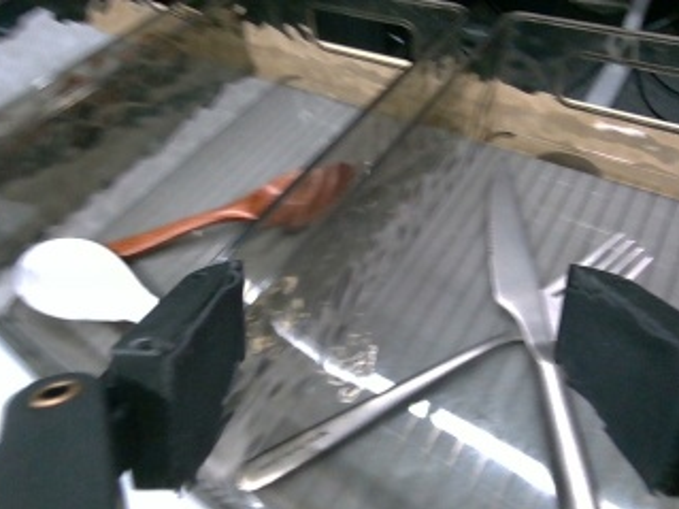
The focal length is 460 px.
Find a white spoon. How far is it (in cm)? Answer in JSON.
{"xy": [75, 282], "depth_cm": 23.4}
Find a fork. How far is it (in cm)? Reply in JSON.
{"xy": [620, 258], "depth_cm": 22.7}
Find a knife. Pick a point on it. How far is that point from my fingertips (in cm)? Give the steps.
Where the fingertips would meet: pixel (391, 282), depth ≈ 11.2 cm
Knife: pixel (320, 439), depth ≈ 18.8 cm
Ahead = object depth - fingertip depth = 18.8 - 11.2 = 7.6 cm
Right of the fingertips ≈ -2.3 cm
Down from the fingertips ≈ 6.8 cm
Total distance = √(ahead² + right² + down²) = √(7.6² + (-2.3)² + 6.8²) = 10.5 cm
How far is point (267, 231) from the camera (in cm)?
17.1
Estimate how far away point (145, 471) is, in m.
0.07
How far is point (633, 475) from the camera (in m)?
0.17
